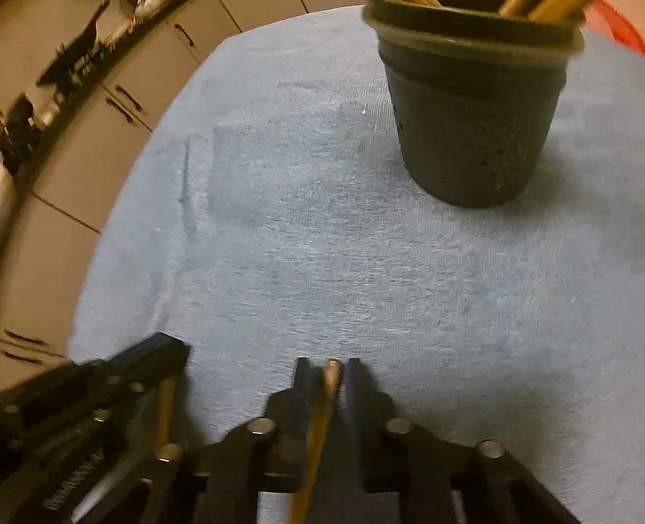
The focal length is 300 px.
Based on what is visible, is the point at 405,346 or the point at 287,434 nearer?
the point at 287,434

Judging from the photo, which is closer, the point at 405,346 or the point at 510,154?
the point at 510,154

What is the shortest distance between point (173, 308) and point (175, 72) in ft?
3.706

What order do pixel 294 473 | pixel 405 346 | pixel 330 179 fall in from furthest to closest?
pixel 330 179 → pixel 405 346 → pixel 294 473

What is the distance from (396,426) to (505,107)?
0.104m

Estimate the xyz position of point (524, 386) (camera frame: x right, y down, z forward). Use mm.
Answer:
(83, 48, 94)

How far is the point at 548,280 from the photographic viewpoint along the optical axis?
0.106 m

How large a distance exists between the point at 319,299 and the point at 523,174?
112 millimetres

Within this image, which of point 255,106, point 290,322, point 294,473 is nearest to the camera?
point 294,473

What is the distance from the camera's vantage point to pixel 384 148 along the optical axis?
160mm

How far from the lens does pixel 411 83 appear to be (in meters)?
0.087

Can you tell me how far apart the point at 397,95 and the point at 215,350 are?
146 mm

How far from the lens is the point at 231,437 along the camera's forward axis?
70 mm

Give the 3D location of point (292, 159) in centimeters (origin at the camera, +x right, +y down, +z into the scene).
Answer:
(-1.9, -6.4, 17.9)

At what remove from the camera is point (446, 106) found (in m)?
0.086

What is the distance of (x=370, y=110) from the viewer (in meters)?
0.176

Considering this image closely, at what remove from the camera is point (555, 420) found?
8.3cm

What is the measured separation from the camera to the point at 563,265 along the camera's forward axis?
0.347 feet

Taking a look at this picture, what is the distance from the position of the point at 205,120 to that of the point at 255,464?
26.5 cm

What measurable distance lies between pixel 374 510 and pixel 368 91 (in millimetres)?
242

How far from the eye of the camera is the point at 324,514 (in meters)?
0.098

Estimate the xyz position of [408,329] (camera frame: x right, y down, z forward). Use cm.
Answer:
(3.6, 2.8, 12.0)
